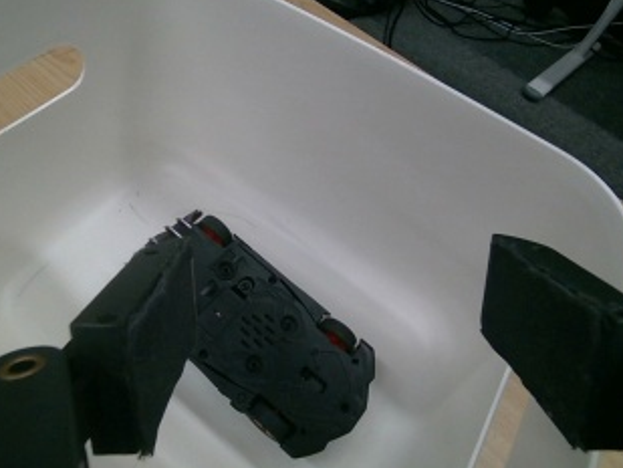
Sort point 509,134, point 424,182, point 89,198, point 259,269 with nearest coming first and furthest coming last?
point 509,134, point 424,182, point 259,269, point 89,198

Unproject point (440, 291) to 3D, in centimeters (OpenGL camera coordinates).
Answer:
(7.5, -3.4, -25.8)

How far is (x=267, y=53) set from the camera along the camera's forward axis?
0.220 m

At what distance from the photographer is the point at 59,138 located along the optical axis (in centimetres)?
23.8

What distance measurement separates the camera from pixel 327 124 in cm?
23.1

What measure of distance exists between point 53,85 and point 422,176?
0.998ft

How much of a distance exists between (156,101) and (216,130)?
41 millimetres

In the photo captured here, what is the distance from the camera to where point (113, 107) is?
0.260 m

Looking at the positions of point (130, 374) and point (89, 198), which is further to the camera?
point (89, 198)

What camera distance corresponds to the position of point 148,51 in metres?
0.244

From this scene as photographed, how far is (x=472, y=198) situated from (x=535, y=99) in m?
1.530

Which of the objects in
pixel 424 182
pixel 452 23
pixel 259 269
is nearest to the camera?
pixel 424 182

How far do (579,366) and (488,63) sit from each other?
5.720ft

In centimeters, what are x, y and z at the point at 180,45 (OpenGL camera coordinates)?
(-7.3, 10.5, -24.1)

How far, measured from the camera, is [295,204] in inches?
11.41

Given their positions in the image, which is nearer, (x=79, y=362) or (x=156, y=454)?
(x=79, y=362)

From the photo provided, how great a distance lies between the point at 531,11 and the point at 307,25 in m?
2.000

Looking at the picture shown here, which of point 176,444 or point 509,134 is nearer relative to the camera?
point 509,134

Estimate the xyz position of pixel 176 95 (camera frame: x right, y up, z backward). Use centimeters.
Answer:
(-8.4, 8.6, -27.0)

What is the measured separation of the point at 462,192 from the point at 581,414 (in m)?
0.146

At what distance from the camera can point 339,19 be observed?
0.453 meters

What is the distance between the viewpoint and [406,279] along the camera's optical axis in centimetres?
27.0

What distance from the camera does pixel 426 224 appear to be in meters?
0.235
